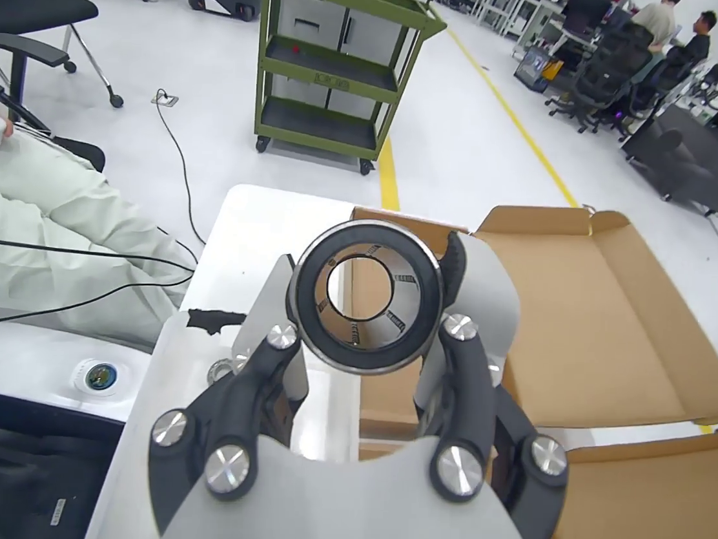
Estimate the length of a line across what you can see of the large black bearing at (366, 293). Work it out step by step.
Actual size ≈ 4.9 cm
Edge pixels: (346, 370), (386, 222)
Size in pixels = √((386 − 346)² + (370 − 222)²) = 153 px
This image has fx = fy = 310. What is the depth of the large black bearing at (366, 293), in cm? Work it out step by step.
Depth = focal length × actual size ÷ size in pixels = 310 × 4.9 ÷ 153 = 9.9 cm
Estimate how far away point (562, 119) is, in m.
3.394
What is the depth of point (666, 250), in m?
2.247
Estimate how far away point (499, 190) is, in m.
2.016
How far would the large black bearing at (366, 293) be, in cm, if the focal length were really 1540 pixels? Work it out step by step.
Depth = focal length × actual size ÷ size in pixels = 1540 × 4.9 ÷ 153 = 49.3 cm
